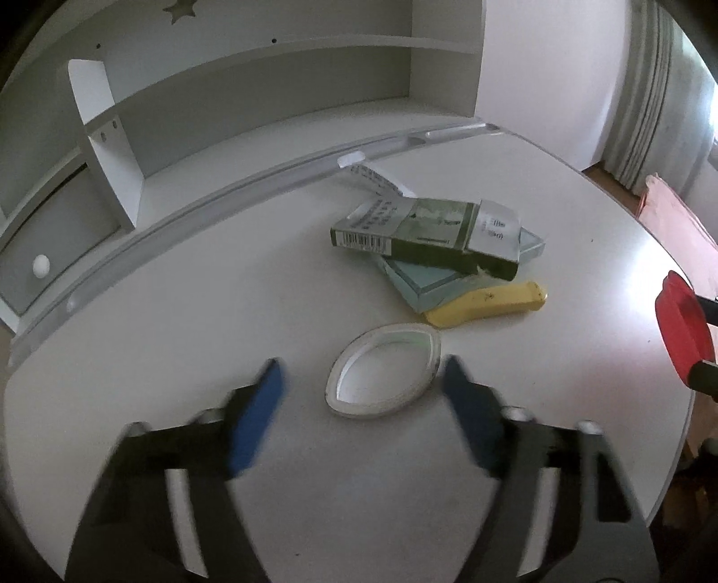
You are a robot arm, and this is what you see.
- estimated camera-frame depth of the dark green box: 0.133 m.
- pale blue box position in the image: (431, 280)
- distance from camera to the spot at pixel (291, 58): 0.276 m.
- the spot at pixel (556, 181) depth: 0.239 m.
